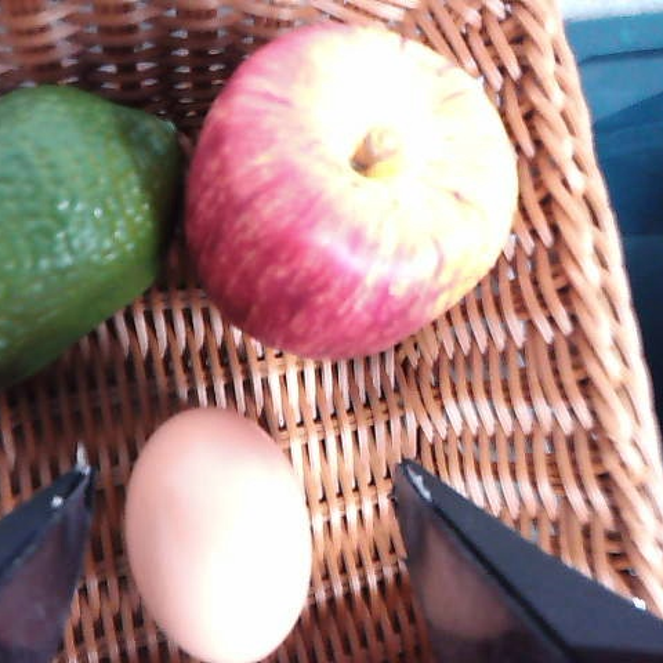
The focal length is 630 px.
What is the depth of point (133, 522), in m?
0.149
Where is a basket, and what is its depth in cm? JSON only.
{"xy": [517, 394], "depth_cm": 16.0}
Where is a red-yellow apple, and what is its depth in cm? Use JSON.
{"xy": [351, 180], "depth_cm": 11.5}
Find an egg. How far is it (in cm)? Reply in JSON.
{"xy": [216, 525], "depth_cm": 14.1}
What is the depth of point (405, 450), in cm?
18.7
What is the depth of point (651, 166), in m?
0.217
